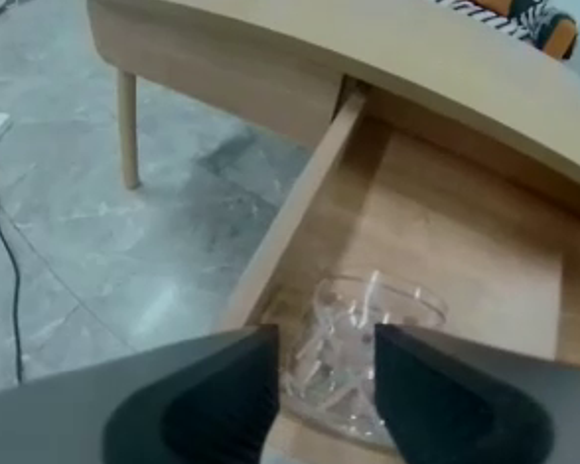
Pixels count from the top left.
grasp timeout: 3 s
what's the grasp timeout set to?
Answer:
3 s
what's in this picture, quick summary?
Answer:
A gripper with dark fingers is at a clear container with clear pieces in it, in an open light-wood drawer of a desk on a grey marbled floor.
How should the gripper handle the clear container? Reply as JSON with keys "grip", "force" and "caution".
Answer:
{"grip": "close the fingers evenly on opposite sides", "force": "gentle", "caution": "keep it upright so the contents don't spill, and clear the drawer sides when lifting"}
Compare the depth of pixel (204, 184) and pixel (407, 48). Which is farther?
Answer:
Pixel (204, 184).
What's the depth of pixel (365, 149) in this frame?
Answer:
29.8 centimetres.
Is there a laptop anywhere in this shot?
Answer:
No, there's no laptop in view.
